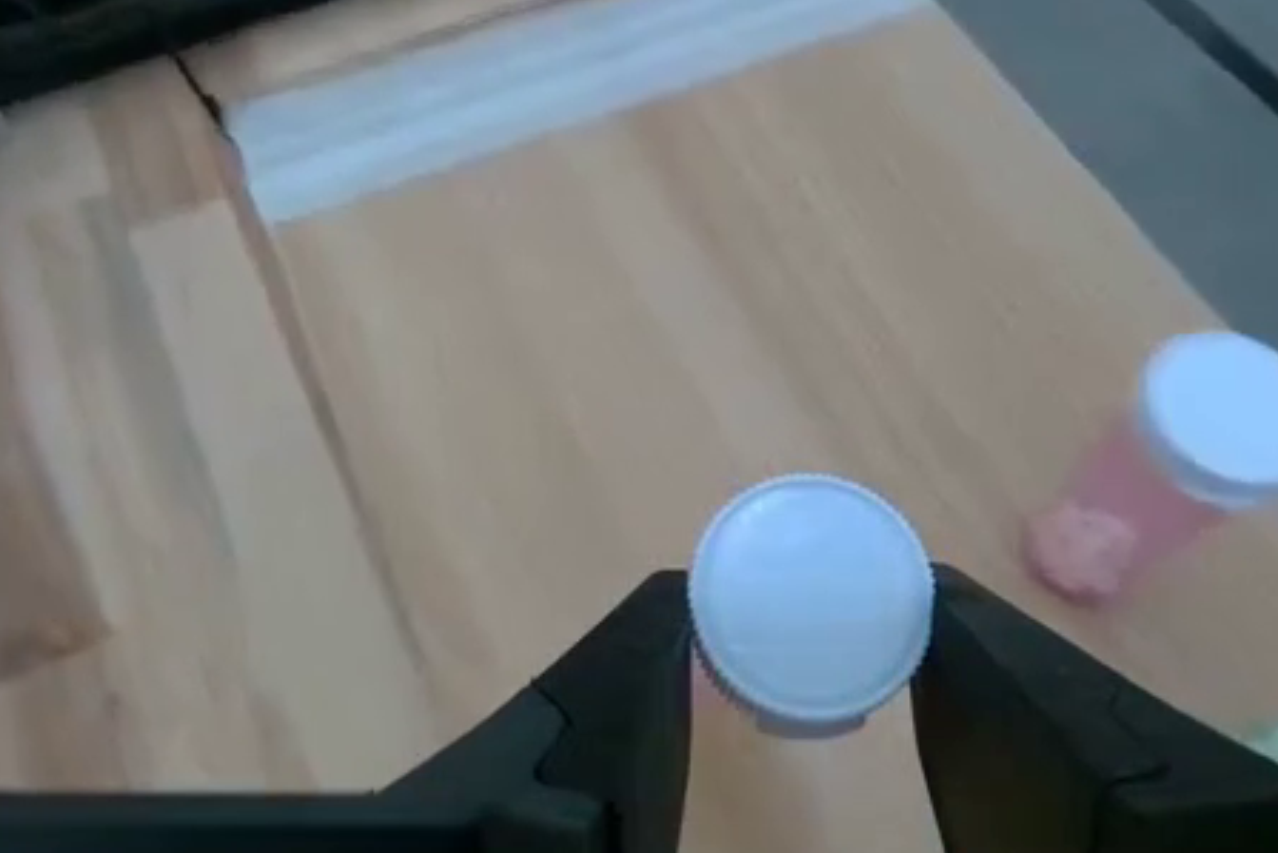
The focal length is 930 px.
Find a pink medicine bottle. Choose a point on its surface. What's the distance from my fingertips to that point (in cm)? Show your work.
Where the fingertips would meet: at (797, 610), depth: about 10.9 cm
Pink medicine bottle: at (811, 597), depth: about 9.5 cm
Forward = object depth - fingertip depth = 9.5 - 10.9 = -1.4 cm
Right of the fingertips: about 0.0 cm
Down from the fingertips: about -0.4 cm
Distance = sqrt(forward^2 + right^2 + down^2) = sqrt((-1.4)^2 + 0.0^2 + (-0.4)^2) = 1.5 cm
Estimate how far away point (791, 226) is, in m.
0.228
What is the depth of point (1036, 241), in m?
0.228
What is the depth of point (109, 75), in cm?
45.3
